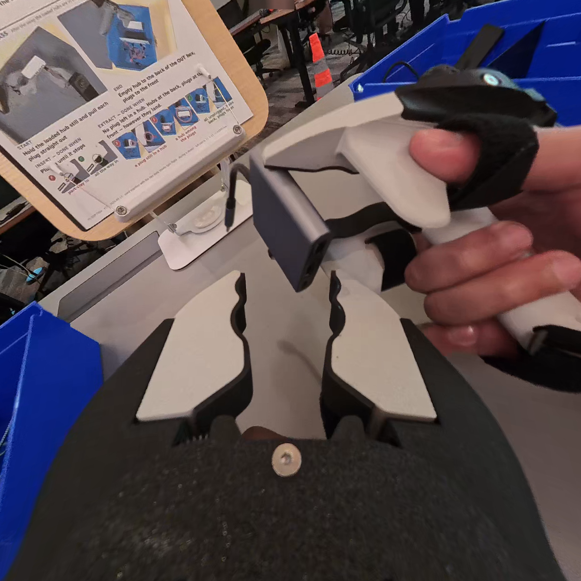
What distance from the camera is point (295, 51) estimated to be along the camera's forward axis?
233.0cm

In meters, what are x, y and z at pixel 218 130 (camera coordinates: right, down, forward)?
(-0.103, -0.228, 0.349)

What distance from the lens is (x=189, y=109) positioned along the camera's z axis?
33.4cm

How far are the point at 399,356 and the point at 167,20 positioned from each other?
1.556 ft

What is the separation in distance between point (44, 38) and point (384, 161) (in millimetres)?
440

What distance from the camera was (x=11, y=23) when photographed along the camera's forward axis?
27.0cm

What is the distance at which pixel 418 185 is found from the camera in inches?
3.57

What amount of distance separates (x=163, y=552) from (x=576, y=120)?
36.3 centimetres

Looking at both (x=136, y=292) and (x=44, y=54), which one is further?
(x=136, y=292)

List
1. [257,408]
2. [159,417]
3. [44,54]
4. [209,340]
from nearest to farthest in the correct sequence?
1. [159,417]
2. [209,340]
3. [257,408]
4. [44,54]

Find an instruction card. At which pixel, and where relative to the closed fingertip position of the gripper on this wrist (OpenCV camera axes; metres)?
[125, 103], offset (-0.209, -0.228, 0.168)

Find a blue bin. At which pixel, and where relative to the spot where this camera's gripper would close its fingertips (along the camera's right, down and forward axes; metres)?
(41, 377), offset (-0.256, 0.099, 0.108)

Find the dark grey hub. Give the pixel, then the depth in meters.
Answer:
[283, 226], 0.112 meters

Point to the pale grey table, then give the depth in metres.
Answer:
(283, 330), 0.281 metres

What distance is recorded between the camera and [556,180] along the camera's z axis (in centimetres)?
9.1

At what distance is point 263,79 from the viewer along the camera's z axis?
4152 mm

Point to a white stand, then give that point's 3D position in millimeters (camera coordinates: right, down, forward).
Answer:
[201,233], at (-173, -111, 471)

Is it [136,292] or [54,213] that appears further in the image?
[136,292]

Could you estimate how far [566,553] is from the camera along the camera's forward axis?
0.13 metres

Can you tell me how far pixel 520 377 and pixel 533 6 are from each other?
1.630 ft

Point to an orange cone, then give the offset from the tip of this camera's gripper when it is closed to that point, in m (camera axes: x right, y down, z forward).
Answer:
[319, 63], offset (0.172, -1.337, 1.301)

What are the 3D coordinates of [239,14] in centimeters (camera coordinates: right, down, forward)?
(-71.0, -384.8, 339.3)

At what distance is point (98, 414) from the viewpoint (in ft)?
0.20
